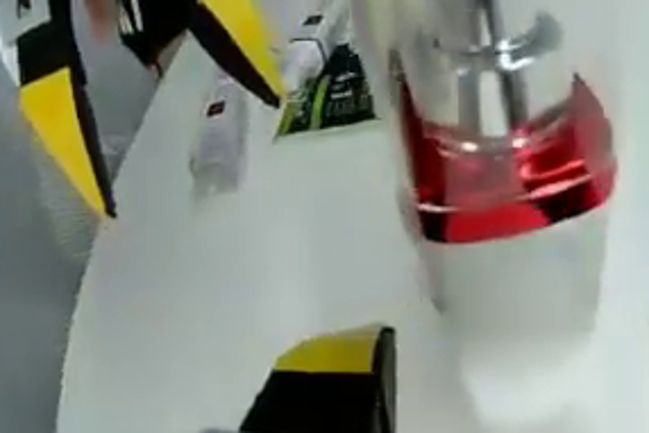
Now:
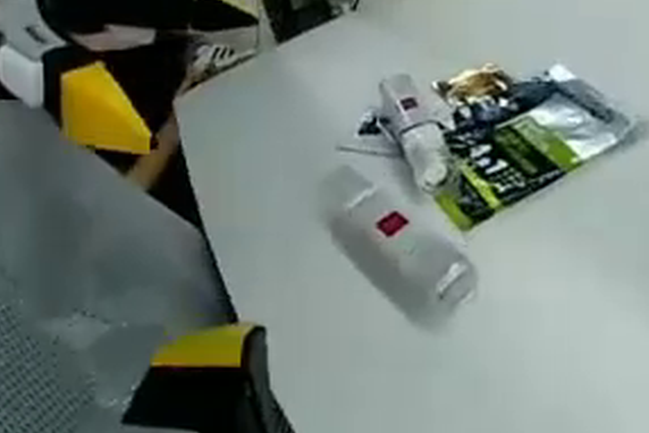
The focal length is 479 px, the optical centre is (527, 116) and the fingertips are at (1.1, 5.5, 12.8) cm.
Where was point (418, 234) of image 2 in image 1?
[219, 122]
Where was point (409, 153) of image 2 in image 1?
[285, 61]
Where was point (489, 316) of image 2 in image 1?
[239, 208]
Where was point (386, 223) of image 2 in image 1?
[214, 107]
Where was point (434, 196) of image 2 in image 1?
[286, 103]
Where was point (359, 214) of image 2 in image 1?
[211, 97]
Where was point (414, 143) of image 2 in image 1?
[288, 54]
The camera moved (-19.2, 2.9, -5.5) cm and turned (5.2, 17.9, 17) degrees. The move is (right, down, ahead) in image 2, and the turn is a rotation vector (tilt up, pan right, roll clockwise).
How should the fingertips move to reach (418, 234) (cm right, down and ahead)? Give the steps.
Same point in image 1: (219, 122)
Lens distortion: too large to triangulate
Estimated depth ≈ 23.7 cm
Right of the camera ≈ -5.6 cm
Down from the camera ≈ 6.1 cm
Offset = (right, down, depth) − fingertips = (-5.6, 6.1, 23.7) − (1.1, 5.5, 12.8) = (-6.7, 0.6, 10.9) cm
Between the fingers? no
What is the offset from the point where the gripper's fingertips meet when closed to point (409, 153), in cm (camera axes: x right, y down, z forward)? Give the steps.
Same point in image 1: (285, 61)
Lens distortion: too large to triangulate
Estimated depth ≈ 30.9 cm
Right of the camera ≈ -7.8 cm
Down from the camera ≈ 2.4 cm
Offset = (right, down, depth) − fingertips = (-7.8, 2.4, 30.9) − (1.1, 5.5, 12.8) = (-8.9, -3.1, 18.1) cm
Between the fingers? no
